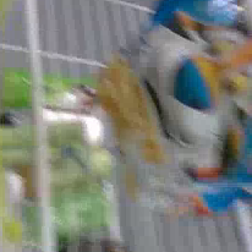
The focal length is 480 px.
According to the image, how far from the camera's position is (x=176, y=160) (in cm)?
45.3

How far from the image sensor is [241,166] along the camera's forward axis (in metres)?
0.41

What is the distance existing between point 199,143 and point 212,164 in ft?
0.07

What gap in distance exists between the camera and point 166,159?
0.46 metres

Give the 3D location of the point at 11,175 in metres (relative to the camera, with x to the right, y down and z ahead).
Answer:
(-0.165, 0.070, 0.702)

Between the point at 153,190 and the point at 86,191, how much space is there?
28.6 centimetres

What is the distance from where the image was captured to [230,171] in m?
0.42

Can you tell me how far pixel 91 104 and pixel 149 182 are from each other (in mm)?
340

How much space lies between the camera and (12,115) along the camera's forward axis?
742 millimetres

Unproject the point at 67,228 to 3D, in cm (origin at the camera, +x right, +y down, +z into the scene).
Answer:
(-8.4, 14.5, 71.3)

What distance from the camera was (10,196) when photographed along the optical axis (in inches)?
27.46

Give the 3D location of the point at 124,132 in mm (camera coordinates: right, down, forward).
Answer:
(-2, 6, 506)

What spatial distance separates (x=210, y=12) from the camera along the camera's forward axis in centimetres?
44.3

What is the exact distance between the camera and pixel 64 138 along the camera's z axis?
0.71m

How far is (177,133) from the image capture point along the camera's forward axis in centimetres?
45.0

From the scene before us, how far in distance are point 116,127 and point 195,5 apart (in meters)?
0.15
